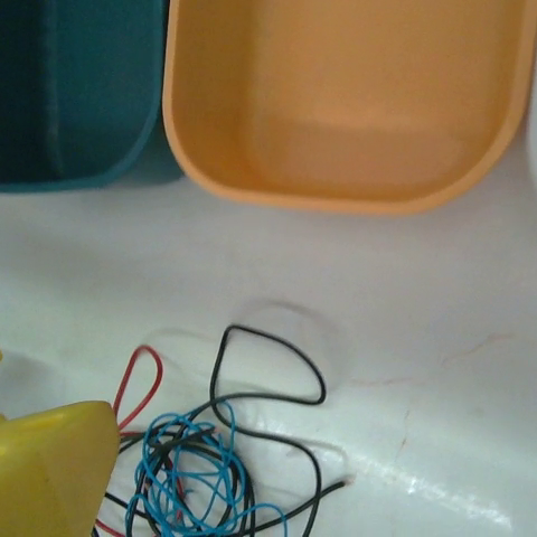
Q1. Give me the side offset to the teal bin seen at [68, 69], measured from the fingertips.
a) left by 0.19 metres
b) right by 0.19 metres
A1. a

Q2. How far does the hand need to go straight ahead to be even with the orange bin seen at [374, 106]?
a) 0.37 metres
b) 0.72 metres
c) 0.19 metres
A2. c

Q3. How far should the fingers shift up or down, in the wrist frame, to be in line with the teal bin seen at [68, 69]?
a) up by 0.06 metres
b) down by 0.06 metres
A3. a

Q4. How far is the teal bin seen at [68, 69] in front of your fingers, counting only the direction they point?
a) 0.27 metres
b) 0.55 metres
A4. a

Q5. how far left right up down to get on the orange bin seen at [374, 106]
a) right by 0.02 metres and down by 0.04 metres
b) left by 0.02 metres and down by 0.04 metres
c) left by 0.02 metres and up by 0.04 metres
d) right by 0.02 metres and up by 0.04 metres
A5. d

